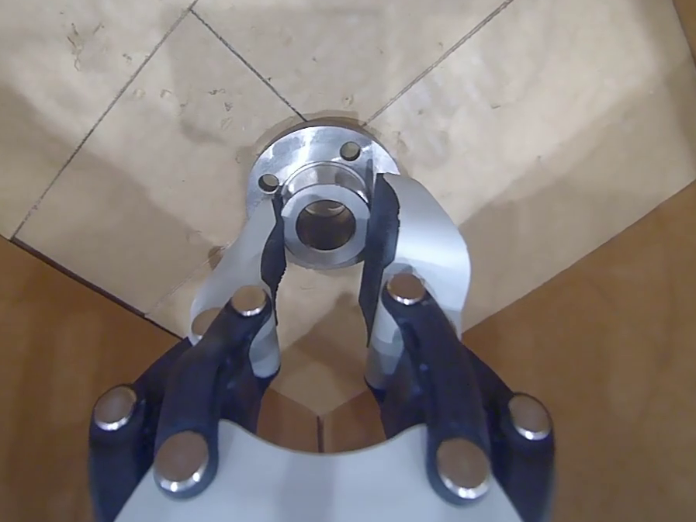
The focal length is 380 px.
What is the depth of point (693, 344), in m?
0.111
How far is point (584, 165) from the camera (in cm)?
13.4
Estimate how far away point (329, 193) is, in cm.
12.0
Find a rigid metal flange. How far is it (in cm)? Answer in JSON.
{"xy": [323, 167], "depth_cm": 12.3}
